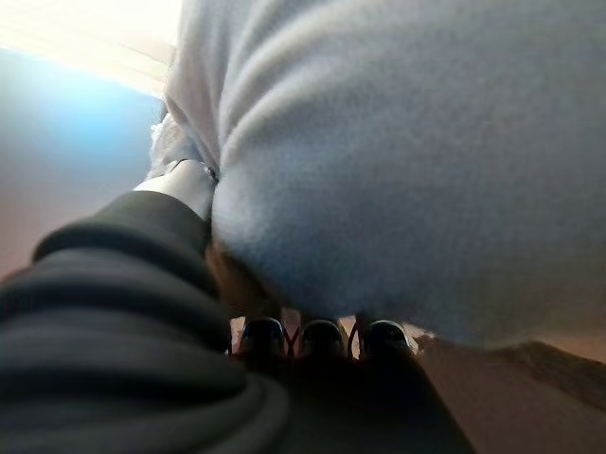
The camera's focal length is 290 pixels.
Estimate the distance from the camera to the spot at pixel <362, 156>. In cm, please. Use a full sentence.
From where the picture was taken, the spot at pixel <362, 156> is about 6.0 cm away.
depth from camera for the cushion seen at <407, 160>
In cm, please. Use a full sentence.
The range from the camera to the cushion seen at <407, 160> is 5.8 cm.
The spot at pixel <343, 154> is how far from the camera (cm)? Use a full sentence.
From the viewpoint of this photo, the spot at pixel <343, 154> is 6.2 cm away.
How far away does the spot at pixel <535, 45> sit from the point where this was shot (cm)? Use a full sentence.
The camera sees the spot at pixel <535, 45> at a depth of 4.8 cm.
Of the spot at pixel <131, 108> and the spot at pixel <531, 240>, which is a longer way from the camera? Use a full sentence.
Of the spot at pixel <131, 108> and the spot at pixel <531, 240>, the one farther from the camera is the spot at pixel <131, 108>.
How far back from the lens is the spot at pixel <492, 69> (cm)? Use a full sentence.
The spot at pixel <492, 69> sits 5.1 cm from the camera.
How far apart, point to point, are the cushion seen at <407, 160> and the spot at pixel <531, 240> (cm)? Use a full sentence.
The distance from the cushion seen at <407, 160> to the spot at pixel <531, 240> is 2.5 cm.
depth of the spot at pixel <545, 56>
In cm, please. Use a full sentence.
Looking through the camera, the spot at pixel <545, 56> is about 4.8 cm away.
